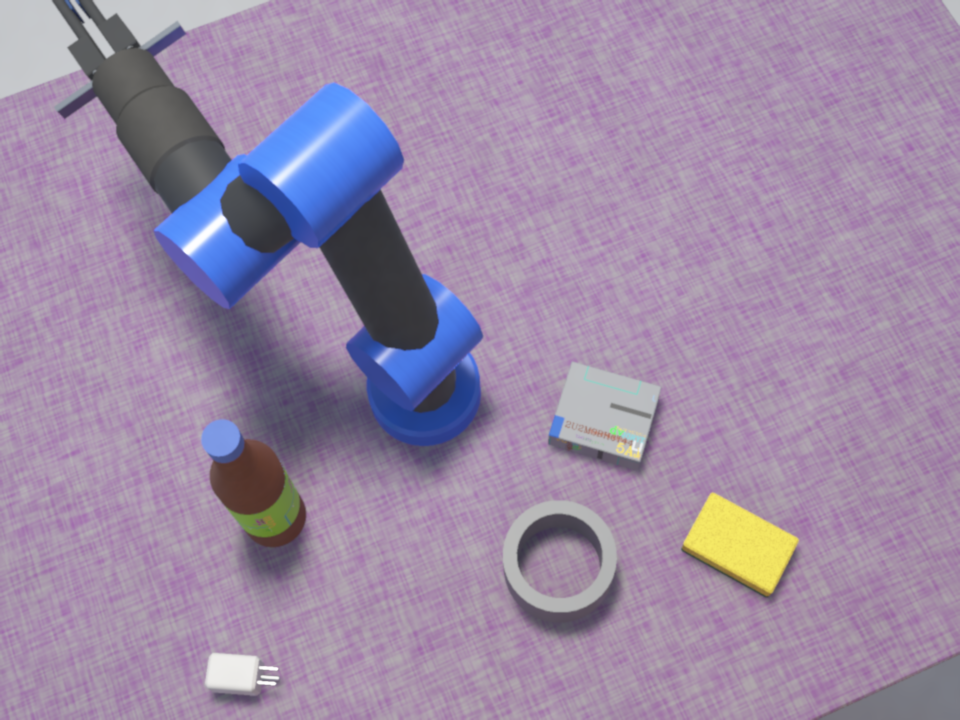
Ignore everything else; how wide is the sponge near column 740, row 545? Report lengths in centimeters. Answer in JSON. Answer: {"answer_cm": 6.1}
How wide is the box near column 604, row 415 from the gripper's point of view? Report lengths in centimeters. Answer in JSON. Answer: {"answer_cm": 8.7}
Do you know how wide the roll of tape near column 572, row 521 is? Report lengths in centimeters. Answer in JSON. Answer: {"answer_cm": 9.9}
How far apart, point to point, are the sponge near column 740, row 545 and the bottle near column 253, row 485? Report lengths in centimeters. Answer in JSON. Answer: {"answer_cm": 43.8}
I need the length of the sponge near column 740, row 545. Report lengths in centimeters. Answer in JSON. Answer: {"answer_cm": 8.7}
